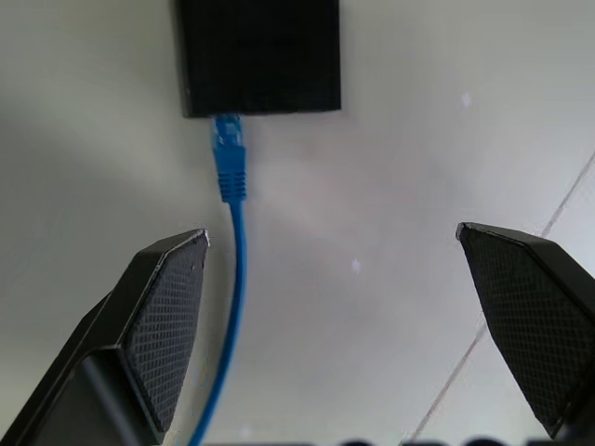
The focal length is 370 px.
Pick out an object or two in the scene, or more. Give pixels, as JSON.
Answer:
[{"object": "blue Ethernet cable", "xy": [229, 172]}]

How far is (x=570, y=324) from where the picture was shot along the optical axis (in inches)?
2.50

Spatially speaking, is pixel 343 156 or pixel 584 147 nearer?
pixel 343 156

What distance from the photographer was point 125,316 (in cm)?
6.3

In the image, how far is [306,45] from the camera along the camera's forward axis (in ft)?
0.394

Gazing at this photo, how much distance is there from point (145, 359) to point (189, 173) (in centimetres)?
7.2

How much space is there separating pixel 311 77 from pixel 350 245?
0.069 m

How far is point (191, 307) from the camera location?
88mm

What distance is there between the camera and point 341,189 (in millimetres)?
147

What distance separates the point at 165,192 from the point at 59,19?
0.056m

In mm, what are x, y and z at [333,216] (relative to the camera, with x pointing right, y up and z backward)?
(16, 3, -149)

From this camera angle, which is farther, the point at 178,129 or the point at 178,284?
the point at 178,129

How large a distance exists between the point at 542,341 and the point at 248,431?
120 mm

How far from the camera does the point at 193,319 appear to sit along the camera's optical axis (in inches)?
3.50

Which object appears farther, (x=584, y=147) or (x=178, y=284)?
(x=584, y=147)

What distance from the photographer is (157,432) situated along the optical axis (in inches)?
2.66

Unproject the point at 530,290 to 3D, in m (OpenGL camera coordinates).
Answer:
(0.048, -0.014, -0.073)

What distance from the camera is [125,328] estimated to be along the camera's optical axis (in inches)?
2.39
